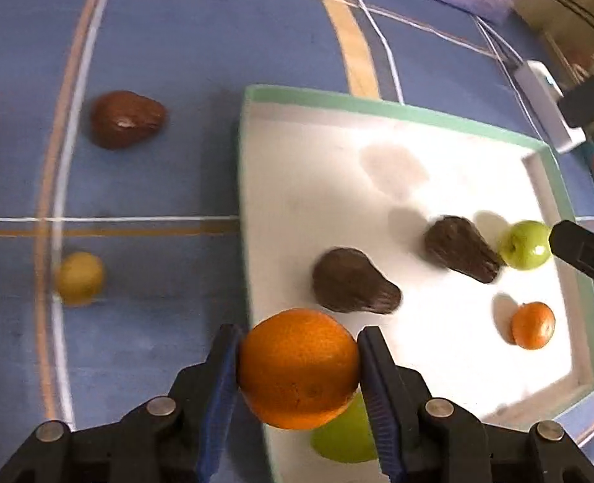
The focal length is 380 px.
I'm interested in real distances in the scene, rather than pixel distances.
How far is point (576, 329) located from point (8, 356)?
0.42m

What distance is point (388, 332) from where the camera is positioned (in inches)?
8.41

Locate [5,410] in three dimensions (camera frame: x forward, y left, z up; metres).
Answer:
(0.134, 0.145, -0.086)

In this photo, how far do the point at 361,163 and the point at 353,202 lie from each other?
3.1 cm

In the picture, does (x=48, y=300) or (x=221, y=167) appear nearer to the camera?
(x=48, y=300)

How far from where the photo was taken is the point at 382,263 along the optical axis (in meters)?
0.23

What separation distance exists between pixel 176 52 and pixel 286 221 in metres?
0.14

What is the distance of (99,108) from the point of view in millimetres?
178

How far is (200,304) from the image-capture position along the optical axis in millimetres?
187

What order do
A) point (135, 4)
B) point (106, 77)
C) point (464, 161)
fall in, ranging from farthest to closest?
1. point (464, 161)
2. point (135, 4)
3. point (106, 77)

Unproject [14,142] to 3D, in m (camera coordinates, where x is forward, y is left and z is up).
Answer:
(0.176, 0.170, 0.059)

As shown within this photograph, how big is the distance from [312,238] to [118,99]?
0.444 feet

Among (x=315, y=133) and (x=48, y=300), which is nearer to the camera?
(x=48, y=300)

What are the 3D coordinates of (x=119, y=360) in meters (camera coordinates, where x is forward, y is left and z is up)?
(0.165, 0.086, -0.059)

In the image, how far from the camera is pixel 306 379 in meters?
0.10

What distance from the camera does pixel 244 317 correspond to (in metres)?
0.19

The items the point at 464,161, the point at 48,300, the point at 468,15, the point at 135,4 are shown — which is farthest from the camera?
the point at 468,15

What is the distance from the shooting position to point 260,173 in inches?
8.66

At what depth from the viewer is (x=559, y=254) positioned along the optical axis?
14.7cm

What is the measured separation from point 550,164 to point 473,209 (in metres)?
0.12

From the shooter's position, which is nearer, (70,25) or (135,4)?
(70,25)

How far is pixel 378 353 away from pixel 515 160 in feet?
1.01

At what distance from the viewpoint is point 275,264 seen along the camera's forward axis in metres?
0.20
